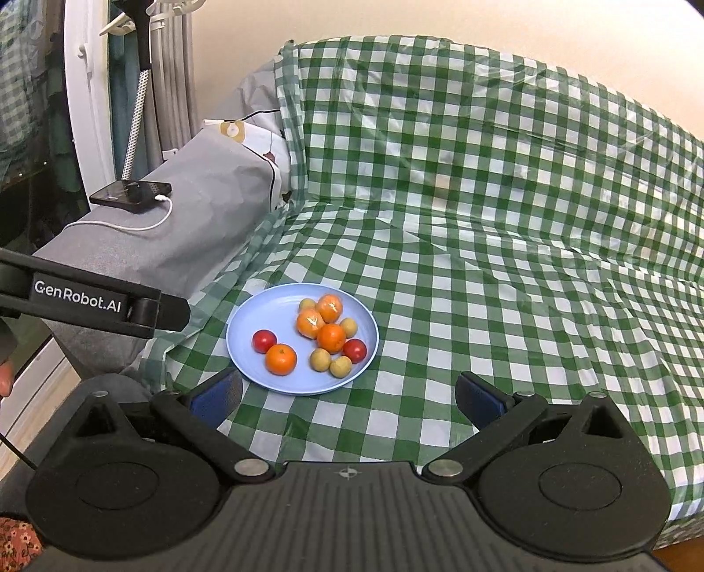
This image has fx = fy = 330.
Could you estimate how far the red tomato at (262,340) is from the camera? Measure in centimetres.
Around 40.4 cm.
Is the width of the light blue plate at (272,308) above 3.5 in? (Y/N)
Y.
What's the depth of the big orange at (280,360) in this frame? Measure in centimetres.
Around 37.8 cm.
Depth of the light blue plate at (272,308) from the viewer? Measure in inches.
Around 18.7 in.
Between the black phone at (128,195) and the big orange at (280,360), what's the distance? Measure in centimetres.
Around 34.0 cm.
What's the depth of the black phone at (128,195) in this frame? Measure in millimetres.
Around 399 mm.
